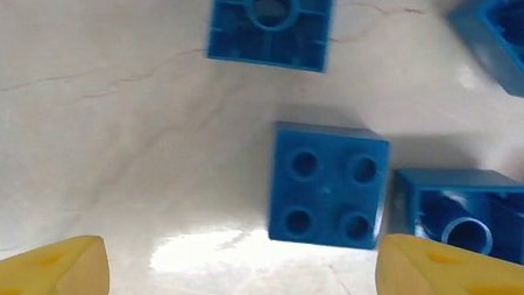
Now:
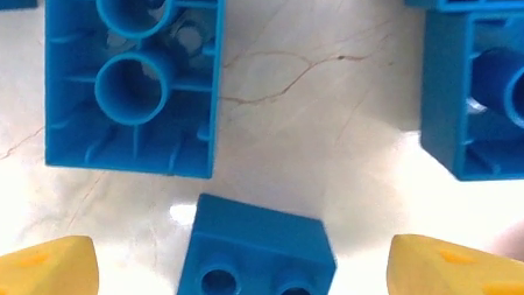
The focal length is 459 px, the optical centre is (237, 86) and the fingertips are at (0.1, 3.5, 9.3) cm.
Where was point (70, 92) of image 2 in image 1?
[223, 9]
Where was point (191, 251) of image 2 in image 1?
[282, 143]
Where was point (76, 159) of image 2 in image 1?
[228, 54]
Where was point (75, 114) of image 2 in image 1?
[224, 28]
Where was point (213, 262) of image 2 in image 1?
[300, 146]
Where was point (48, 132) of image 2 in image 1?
[211, 33]
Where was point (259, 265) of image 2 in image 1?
[333, 149]
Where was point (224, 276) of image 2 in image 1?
[307, 159]
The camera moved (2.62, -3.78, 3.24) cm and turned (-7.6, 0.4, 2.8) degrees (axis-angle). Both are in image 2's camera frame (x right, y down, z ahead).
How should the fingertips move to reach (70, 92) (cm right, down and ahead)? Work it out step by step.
In image 1: (223, 9)
Lens distortion: small
With the camera's turn undone = (223, 9) rotated by (7.6, -0.4, -2.8) degrees = (214, -55)
Parallax in y = -55 - 92 = -147 px
Pixels from centre = -55 - 86 = -141 px
Depth = (focal length * move down - pixels from centre * move ahead) / parallax = (459 * (-3.78) - (-141) * 3.24) / (-147) = (-1735.02 - (-456.84)) / (-147) = -1278.18 / (-147) = 8.7 cm
Right of the camera = (x - centre x) * depth / focal length = (70 - 237) * 8.7 / 459 = -3.2 cm
Down from the camera = (y - centre y) * depth / focal length = (92 - 86) * 8.7 / 459 = 0.1 cm
Offset = (right, down, depth) - fingertips = (-3.2, 0.1, 8.7) - (0.1, 3.5, 9.3) = (-3.3, -3.4, -0.6) cm
Between the fingers? no
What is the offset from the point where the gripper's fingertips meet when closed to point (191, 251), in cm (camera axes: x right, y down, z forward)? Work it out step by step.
In image 1: (282, 143)
Lens distortion: small
With the camera's turn undone = (282, 143) rotated by (7.6, -0.4, -2.8) degrees = (280, 80)
Parallax in y = 80 - 251 = -171 px
Pixels from centre = 80 - 86 = -6 px
Depth = (focal length * move down - pixels from centre * move ahead) / parallax = (459 * (-3.78) - (-6) * 3.24) / (-171) = (-1735.02 - (-19.44)) / (-171) = -1715.58 / (-171) = 10.0 cm
Right of the camera = (x - centre x) * depth / focal length = (191 - 237) * 10.0 / 459 = -1.0 cm
Down from the camera = (y - centre y) * depth / focal length = (251 - 86) * 10.0 / 459 = 3.6 cm
Offset = (right, down, depth) - fingertips = (-1.0, 3.6, 10.0) - (0.1, 3.5, 9.3) = (-1.1, 0.1, 0.7) cm
Between the fingers? maybe
